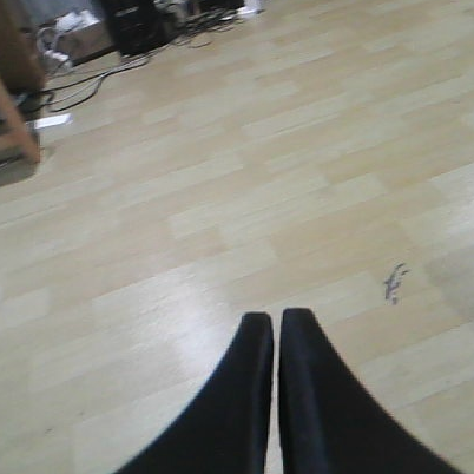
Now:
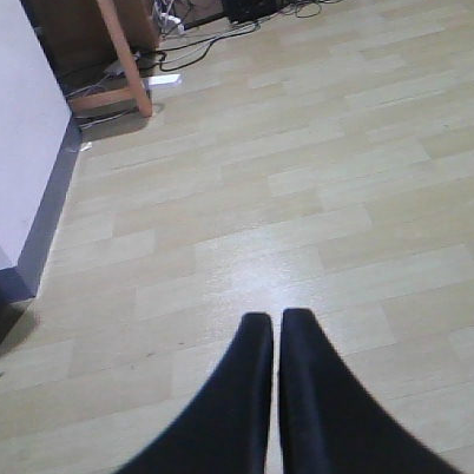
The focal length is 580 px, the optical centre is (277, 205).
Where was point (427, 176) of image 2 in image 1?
[328, 203]
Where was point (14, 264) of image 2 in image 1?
out of view
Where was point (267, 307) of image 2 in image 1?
[174, 359]
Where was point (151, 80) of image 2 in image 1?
[38, 123]
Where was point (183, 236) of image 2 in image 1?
[80, 291]
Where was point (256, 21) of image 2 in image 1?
[147, 54]
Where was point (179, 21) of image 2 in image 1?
[67, 58]
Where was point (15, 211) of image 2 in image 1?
out of view
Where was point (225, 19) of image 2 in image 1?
[116, 53]
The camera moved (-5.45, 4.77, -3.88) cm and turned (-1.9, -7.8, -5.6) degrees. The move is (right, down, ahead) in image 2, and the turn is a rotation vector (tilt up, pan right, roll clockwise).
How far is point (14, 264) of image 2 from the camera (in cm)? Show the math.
In image 1: out of view, so can't triangulate
Depth by eye ~ 148.4 cm
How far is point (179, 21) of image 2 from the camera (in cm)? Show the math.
In image 1: (67, 58)
Lens distortion: small
With the camera's turn undone = (67, 58) rotated by (1.9, 7.8, 5.6) degrees = (167, 28)
Parallax in x = 167 - 179 = -12 px
Pixels from centre = 167 - 277 = -110 px
Depth = (focal length * move right - pixels from centre * move ahead) / parallax = (580 * (-5.45) - (-110) * (-3.88)) / (-12) = (-3161 - 426.8) / (-12) = -3587.8 / (-12) = 299.0 cm
